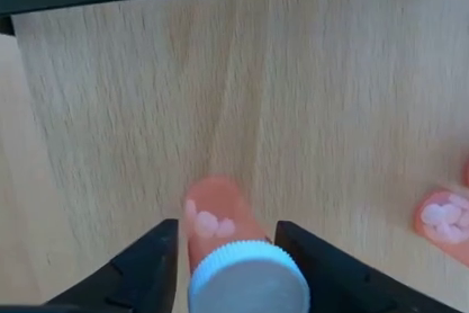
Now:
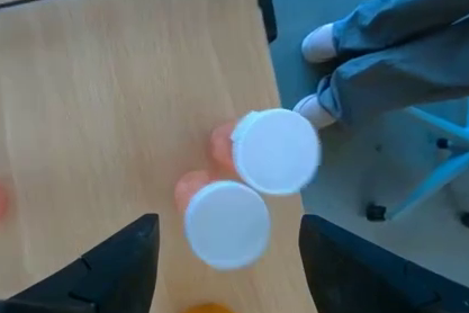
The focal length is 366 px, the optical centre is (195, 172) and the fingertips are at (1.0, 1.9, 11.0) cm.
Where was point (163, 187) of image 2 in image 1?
[406, 208]
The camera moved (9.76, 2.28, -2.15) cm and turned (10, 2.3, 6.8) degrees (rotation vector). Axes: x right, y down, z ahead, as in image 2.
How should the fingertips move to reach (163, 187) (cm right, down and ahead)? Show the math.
Match in image 1: (406, 208)
Lens distortion: small
Corrected for the turn = (406, 208) rotated by (-10, -2.3, -6.8) degrees = (399, 248)
Disparity in x = 399 - 163 = 236 px
Pixels from centre = 399 - 195 = 204 px
Depth = (focal length * move right - pixels from centre * move ahead) / disparity = (366 * 9.76 - 204 * (-2.15)) / 236 = (3572.16 - (-438.6)) / 236 = 4010.76 / 236 = 17.0 cm
Right of the camera = (x - centre x) * depth / focal length = (163 - 195) * 17.0 / 366 = -1.5 cm
Down from the camera = (y - centre y) * depth / focal length = (187 - 172) * 17.0 / 366 = 0.7 cm
From the fingertips = (right, down, depth) - fingertips = (-1.5, 0.7, 17.0) - (1.0, 1.9, 11.0) = (-2.5, -1.2, 6.0) cm
Would the fingertips close on that exact spot? no
